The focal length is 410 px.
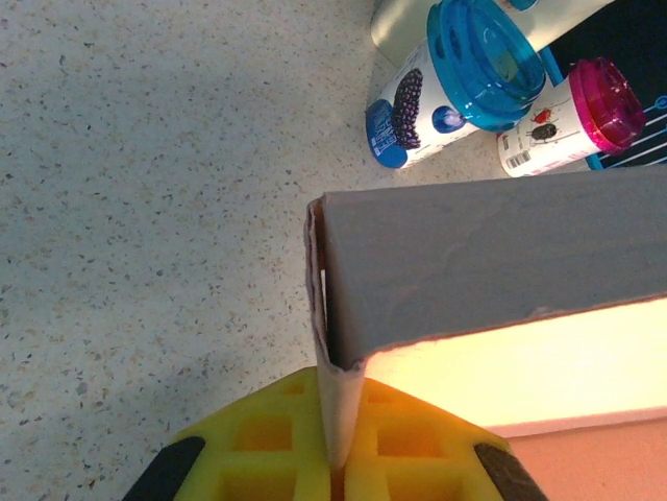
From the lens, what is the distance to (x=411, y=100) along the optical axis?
28.0 centimetres

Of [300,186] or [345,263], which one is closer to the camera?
[345,263]

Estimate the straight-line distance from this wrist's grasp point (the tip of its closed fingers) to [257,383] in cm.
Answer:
14.2

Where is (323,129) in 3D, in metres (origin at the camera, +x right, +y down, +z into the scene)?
(-0.007, -0.090, 0.307)

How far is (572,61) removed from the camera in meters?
0.626

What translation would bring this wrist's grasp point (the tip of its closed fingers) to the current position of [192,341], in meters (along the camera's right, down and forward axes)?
(-0.075, 0.013, 0.117)

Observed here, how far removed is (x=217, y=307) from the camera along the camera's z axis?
0.223 metres

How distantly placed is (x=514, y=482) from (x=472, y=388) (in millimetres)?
92

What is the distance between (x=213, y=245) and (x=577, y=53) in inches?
26.09

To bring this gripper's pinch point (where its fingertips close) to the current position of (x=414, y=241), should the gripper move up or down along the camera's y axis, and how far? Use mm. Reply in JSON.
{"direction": "up", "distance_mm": 36}

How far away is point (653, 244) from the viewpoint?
6.6 cm

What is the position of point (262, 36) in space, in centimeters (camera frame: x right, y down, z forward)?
(-5.3, -15.9, 30.1)

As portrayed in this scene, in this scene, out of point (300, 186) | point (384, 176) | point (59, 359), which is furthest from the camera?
point (384, 176)

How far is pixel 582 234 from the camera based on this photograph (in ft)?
0.221

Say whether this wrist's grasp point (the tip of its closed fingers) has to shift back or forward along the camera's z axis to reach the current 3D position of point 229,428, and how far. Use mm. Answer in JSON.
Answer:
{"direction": "back", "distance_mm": 26}

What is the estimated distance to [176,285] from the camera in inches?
8.43

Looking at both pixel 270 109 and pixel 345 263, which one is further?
pixel 270 109

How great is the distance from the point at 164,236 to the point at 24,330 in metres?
0.074

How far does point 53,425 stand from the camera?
16.9 centimetres

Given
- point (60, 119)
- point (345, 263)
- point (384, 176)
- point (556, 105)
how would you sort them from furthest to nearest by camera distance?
point (556, 105), point (384, 176), point (60, 119), point (345, 263)

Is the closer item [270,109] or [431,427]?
[431,427]

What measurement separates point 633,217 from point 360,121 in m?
0.281

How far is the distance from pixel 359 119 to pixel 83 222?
0.218 m

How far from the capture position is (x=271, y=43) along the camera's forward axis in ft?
0.998

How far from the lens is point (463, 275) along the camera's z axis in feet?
0.196

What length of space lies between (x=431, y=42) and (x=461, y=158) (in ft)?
0.541

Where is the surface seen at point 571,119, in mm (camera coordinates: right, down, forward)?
(216, -118, 365)
